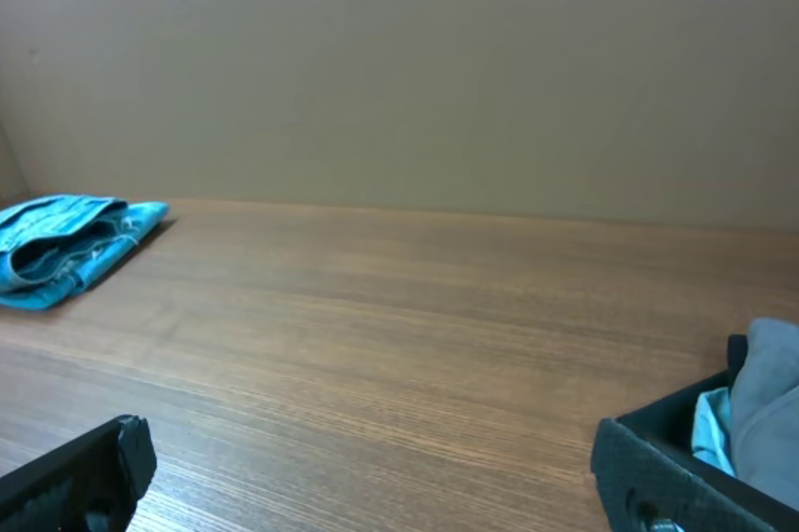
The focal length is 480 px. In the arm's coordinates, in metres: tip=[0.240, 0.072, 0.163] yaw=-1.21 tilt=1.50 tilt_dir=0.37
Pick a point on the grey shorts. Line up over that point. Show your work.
Grey shorts: pixel (792, 376)
Going straight down, the gripper lands: below the picture
Gap right in the picture ≈ 0.234 m
Gap up in the picture ≈ 0.149 m
Picture right, in the arm's axes = (cos(yaw), sin(yaw)) = (cos(-1.21), sin(-1.21)) = (0.353, -0.936)
Picture up, in the arm's axes = (-sin(yaw), cos(yaw)) = (0.936, 0.353)
Move = gap right * picture right + gap up * picture up = 0.234 * (0.353, -0.936) + 0.149 * (0.936, 0.353) = (0.222, -0.166) m
New position = tip + move = (0.240, 0.072) + (0.222, -0.166) = (0.462, -0.094) m
Distance to move = sqrt(0.222^2 + (-0.166)^2) = 0.277 m
Lined up before the move (within 0.02 m)? 0.277 >= 0.02, so no
